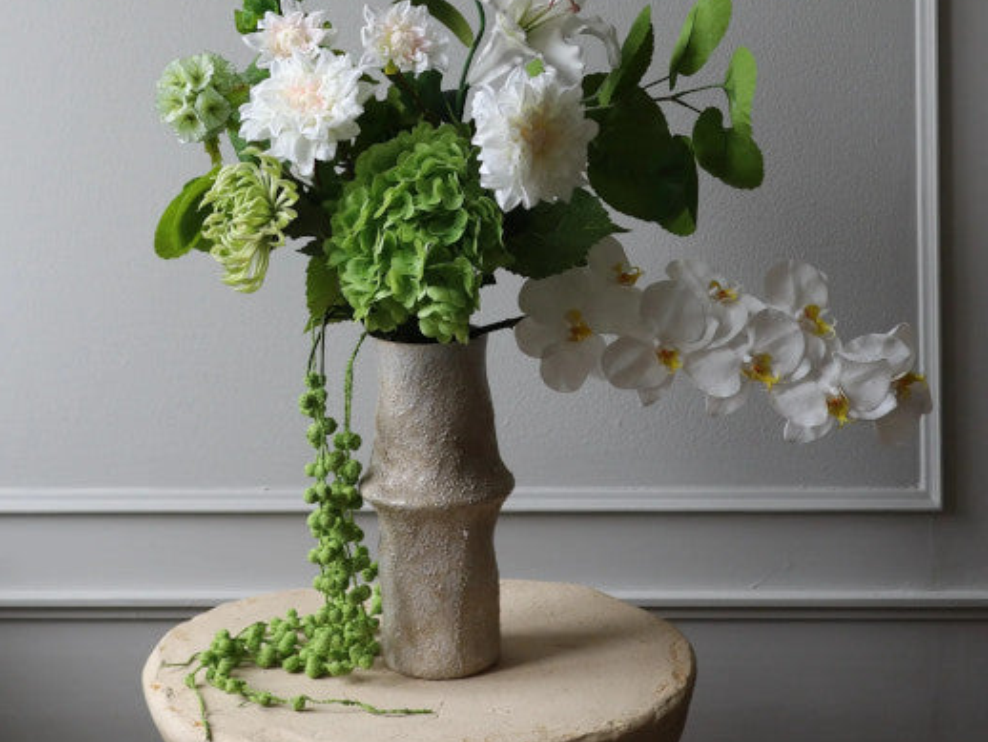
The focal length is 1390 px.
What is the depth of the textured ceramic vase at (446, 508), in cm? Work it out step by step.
Endpoints: (429, 343), (444, 680)
Physical span ~ 32.2 cm
Span in the image = sqrt((444 - 429)**2 + (680 - 343)**2) = 337 px
Depth = focal length * physical span / span in the image = 1390 * 32.2 / 337 = 132.8 cm
